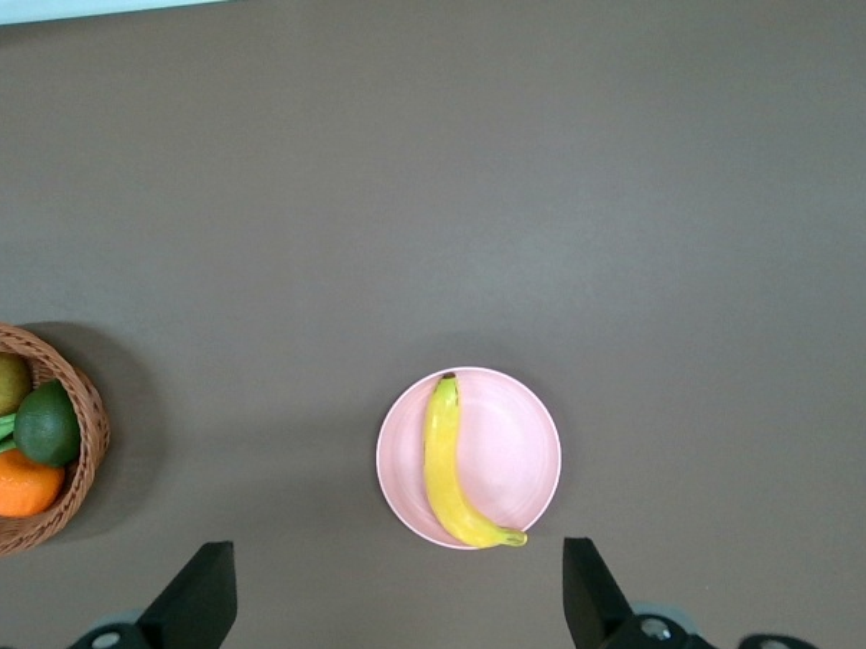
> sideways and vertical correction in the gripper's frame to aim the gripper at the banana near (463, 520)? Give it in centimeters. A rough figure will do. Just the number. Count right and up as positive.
4, -17
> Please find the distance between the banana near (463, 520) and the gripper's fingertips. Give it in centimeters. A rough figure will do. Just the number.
44
